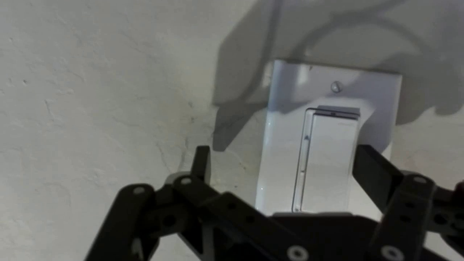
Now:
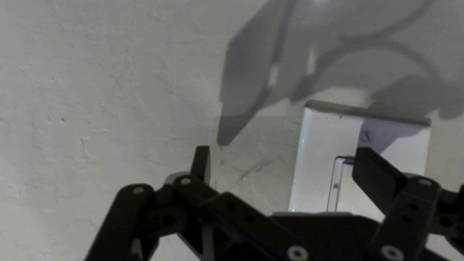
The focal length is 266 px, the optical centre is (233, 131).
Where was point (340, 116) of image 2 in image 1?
[310, 67]
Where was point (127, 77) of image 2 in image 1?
[90, 34]
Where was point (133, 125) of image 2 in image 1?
[99, 85]
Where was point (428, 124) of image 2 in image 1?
[399, 73]
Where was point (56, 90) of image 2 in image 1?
[16, 50]
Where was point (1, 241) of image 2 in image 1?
out of view
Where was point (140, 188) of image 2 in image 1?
on the gripper
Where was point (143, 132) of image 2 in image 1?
[109, 92]
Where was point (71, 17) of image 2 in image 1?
out of view
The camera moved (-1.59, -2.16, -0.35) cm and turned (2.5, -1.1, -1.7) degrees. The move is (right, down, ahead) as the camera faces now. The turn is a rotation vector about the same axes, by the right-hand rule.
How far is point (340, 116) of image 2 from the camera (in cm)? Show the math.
Same point in image 1: (310, 67)
Lens distortion: small
Without the rotation = (310, 67) rotated by (-2.5, 1.1, 1.7) degrees = (317, 81)
Disparity in y = 81 - 116 = -35 px
Pixels from centre = 81 - 131 = -50 px
Depth = (focal length × move down - pixels from centre × move ahead) / disparity = (266 × (-2.16) - (-50) × (-0.35)) / (-35) = (-574.56 - 17.5) / (-35) = -592.06 / (-35) = 16.9 cm
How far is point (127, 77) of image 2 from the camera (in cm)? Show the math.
Same point in image 1: (90, 34)
Lens distortion: small
Without the rotation = (90, 34) rotated by (-2.5, 1.1, 1.7) degrees = (101, 44)
Disparity in y = 44 - 77 = -33 px
Pixels from centre = 44 - 131 = -87 px
Depth = (focal length × move down - pixels from centre × move ahead) / disparity = (266 × (-2.16) - (-87) × (-0.35)) / (-33) = (-574.56 - 30.45) / (-33) = -605.01 / (-33) = 18.3 cm
